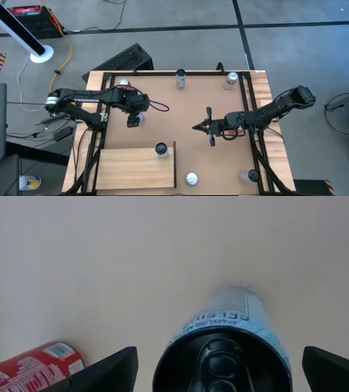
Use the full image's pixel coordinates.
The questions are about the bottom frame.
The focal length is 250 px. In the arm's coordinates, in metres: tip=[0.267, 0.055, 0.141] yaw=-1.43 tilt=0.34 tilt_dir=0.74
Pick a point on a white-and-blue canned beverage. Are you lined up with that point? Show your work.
White-and-blue canned beverage: at (223, 384)
Spot straight below the gripper: (220, 358)
Error right in the picture: about 0.003 m
Error up in the picture: about -0.007 m
Picture right, in the arm's axes = (cos(yaw), sin(yaw)) = (cos(-1.43), sin(-1.43)) = (0.140, -0.990)
Picture up, in the arm's axes = (-sin(yaw), cos(yaw)) = (0.990, 0.140)
Move = error right * picture right + error up * picture up = 0.003 * (0.140, -0.990) + (-0.007) * (0.990, 0.140) = (-0.007, -0.004) m
Target = tip + move = (0.267, 0.055) + (-0.007, -0.004) = (0.260, 0.051) m
Length of the move = sqrt((-0.007)^2 + (-0.004)^2) = 0.008 m
Lined up (within 0.02 m)? 0.008 < 0.02, so yes
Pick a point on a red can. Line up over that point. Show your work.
Red can: at (16, 377)
Spot straight below the gripper: (220, 358)
Error right in the picture: about -0.185 m
Error up in the picture: about -0.041 m
Picture right, in the arm's axes = (cos(yaw), sin(yaw)) = (cos(-1.43), sin(-1.43)) = (0.140, -0.990)
Picture up, in the arm's axes = (-sin(yaw), cos(yaw)) = (0.990, 0.140)
Move = error right * picture right + error up * picture up = -0.185 * (0.140, -0.990) + (-0.041) * (0.990, 0.140) = (-0.066, 0.177) m
Target = tip + move = (0.267, 0.055) + (-0.066, 0.177) = (0.201, 0.232) m
Length of the move = sqrt((-0.066)^2 + 0.177^2) = 0.189 m
Lined up to begin with (within 0.02 m)? 0.189 >= 0.02, so no
